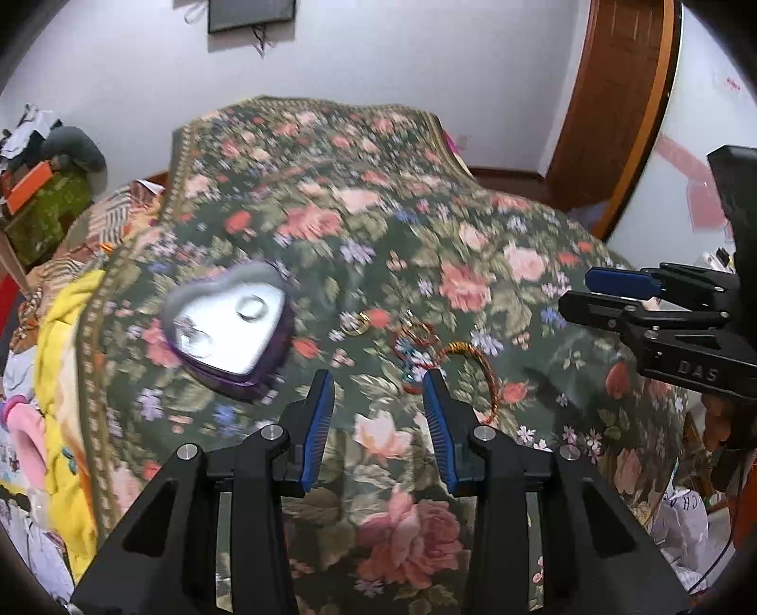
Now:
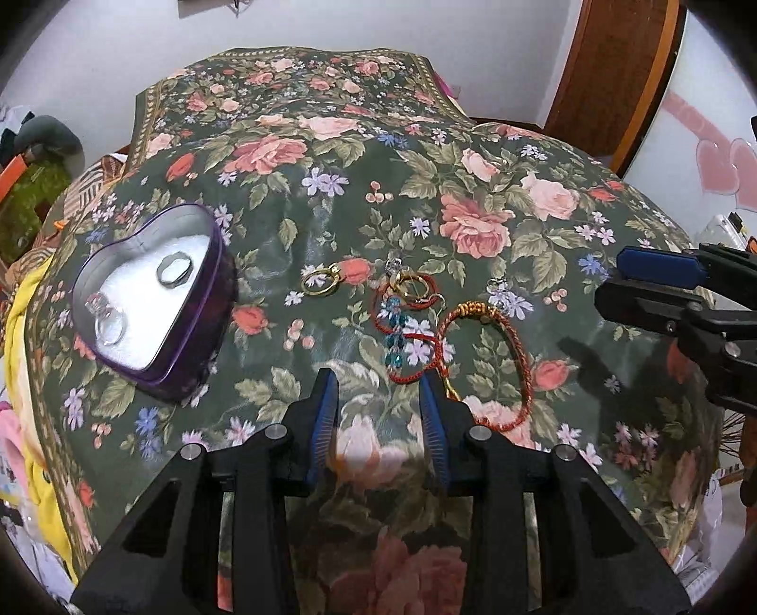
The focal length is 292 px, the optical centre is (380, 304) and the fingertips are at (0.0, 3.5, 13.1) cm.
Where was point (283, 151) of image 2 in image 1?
[325, 222]
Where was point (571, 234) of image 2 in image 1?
[538, 292]
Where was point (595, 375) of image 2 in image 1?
[549, 393]
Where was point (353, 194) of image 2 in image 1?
[378, 263]
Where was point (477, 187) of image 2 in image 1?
[469, 255]
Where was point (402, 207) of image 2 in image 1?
[413, 272]
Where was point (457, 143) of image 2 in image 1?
[457, 218]
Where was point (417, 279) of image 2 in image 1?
[421, 326]
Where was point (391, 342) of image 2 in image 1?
[404, 366]
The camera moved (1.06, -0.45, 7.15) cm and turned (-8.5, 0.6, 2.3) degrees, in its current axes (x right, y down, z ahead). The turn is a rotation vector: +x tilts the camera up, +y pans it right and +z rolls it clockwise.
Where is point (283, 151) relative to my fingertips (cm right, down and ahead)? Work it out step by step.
Same point in image 1: (325, 222)
Lens distortion: too large to triangulate
Depth ~ 18.3 cm
Right of the camera ~ -7.1 cm
Down from the camera ~ -11.2 cm
Offset = (right, down, depth) - fingertips = (-7.1, -11.2, 18.3) - (0.0, 3.5, 13.1) = (-7.1, -14.7, 5.2) cm
Between the fingers? no
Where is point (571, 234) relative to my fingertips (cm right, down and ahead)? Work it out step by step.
Same point in image 1: (538, 292)
Lens distortion: too large to triangulate
Depth ~ 16.2 cm
Right of the camera ~ 13.0 cm
Down from the camera ~ -4.7 cm
Offset = (right, down, depth) - fingertips = (13.0, -4.7, 16.2) - (0.0, 3.5, 13.1) = (13.0, -8.2, 3.1) cm
Between the fingers? no
